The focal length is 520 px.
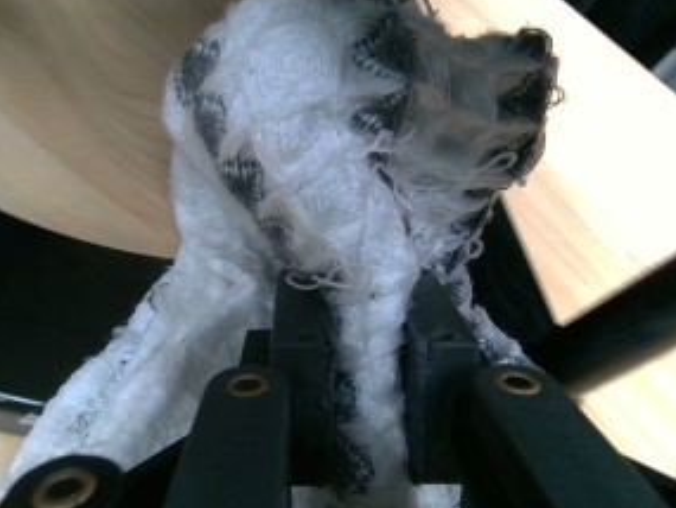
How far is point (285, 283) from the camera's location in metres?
0.087

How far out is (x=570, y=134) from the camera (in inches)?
9.72

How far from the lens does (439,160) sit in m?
0.090

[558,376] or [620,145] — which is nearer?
[558,376]

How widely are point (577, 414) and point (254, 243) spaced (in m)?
0.055

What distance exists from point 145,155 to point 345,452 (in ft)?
0.339

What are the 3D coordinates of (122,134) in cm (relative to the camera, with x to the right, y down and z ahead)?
(-6.2, -3.4, 14.5)

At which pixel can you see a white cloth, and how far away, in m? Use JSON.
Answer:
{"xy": [340, 160], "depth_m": 0.082}

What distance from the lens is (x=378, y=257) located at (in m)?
0.082

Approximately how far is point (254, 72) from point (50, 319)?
68 millimetres

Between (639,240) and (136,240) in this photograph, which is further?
(639,240)

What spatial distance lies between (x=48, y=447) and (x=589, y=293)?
17.0cm

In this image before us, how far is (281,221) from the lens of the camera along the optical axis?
8.2 cm

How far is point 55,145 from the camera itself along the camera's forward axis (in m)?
0.134

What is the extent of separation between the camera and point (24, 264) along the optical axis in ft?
0.362

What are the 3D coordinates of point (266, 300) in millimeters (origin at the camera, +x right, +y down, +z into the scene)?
(-13, 8, 93)

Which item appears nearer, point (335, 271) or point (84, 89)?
point (335, 271)

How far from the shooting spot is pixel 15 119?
13.4 cm
